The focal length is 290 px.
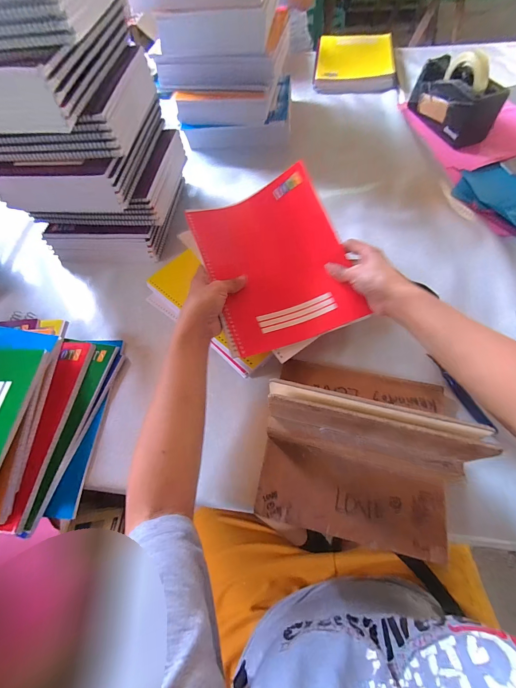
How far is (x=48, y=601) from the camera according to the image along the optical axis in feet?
2.580

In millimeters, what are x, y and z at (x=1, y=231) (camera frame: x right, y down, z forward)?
(-584, -256, 659)

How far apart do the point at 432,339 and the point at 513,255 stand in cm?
31.8

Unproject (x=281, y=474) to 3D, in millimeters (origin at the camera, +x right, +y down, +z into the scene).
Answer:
(28, 158, 349)

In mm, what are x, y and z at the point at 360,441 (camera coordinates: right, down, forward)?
(113, 107, 318)

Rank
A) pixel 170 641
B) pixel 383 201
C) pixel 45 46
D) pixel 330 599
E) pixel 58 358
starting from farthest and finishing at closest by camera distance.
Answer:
1. pixel 383 201
2. pixel 58 358
3. pixel 330 599
4. pixel 45 46
5. pixel 170 641

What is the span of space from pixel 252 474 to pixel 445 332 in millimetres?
291

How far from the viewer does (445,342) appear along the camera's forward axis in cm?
30.1

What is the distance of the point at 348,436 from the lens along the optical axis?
319mm

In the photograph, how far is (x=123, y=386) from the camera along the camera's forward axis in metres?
0.438

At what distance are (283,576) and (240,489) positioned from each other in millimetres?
195

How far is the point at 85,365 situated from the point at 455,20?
2.587 metres

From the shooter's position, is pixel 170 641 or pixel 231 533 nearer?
pixel 170 641

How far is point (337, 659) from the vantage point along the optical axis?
0.724 ft

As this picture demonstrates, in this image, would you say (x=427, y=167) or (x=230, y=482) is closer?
(x=230, y=482)

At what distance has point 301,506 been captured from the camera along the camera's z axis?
329mm

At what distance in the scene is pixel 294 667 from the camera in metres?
0.209

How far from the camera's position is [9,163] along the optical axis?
0.427 metres

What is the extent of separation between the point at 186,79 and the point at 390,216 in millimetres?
507

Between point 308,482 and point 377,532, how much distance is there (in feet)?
0.282

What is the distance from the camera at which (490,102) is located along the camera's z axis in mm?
555

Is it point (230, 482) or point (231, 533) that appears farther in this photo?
point (231, 533)

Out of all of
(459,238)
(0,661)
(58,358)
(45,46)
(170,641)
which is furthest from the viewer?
(0,661)
